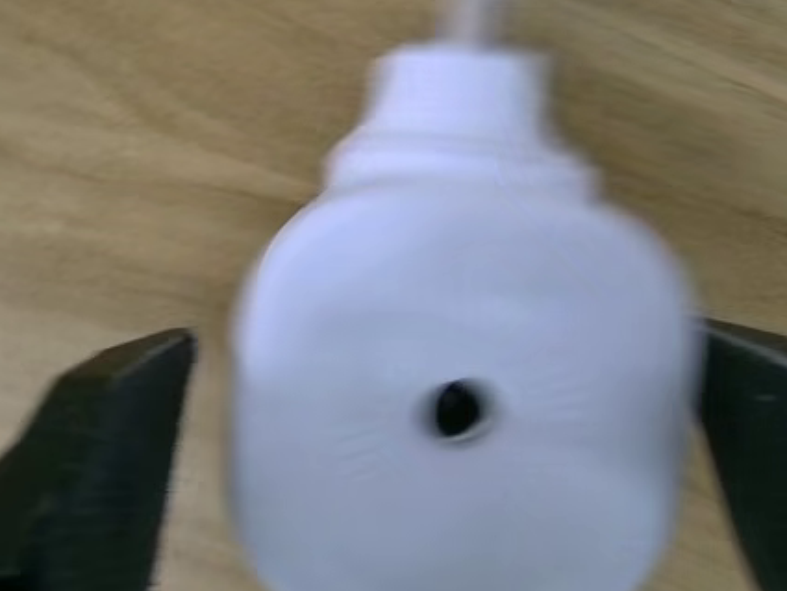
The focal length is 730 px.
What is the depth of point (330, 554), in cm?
8.8
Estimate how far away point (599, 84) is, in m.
0.115
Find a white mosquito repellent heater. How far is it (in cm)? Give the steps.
Pixel: (469, 339)
Edges: (251, 277), (694, 308)
Size in pixels = sqrt((694 - 251)^2 + (308 - 277)^2) = 444 px
Actual size: about 5.4 cm
Depth = focal length * actual size / size in pixels = 730 * 5.4 / 444 = 8.9 cm
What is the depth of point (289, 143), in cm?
11.5
